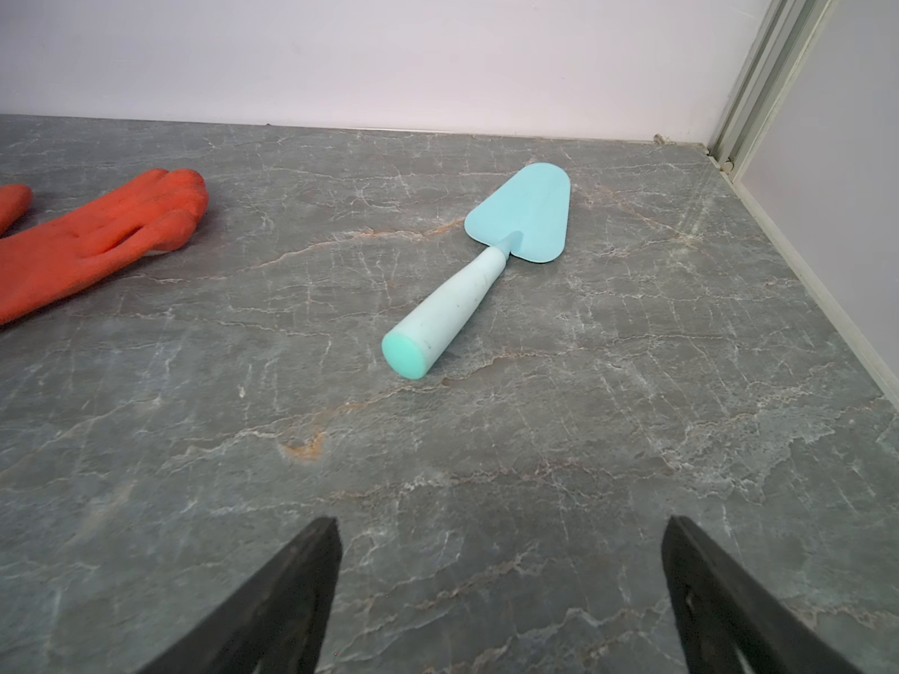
Suppose the orange glove at pixel (73, 246) is pushed on its left side, camera view. Does it slide toward the light-blue trowel at pixel (499, 250)?
Yes
When the light-blue trowel at pixel (499, 250) and the orange glove at pixel (73, 246) are slid together sideways, which edge of the light-blue trowel at pixel (499, 250) makes contact, left or right?
Left
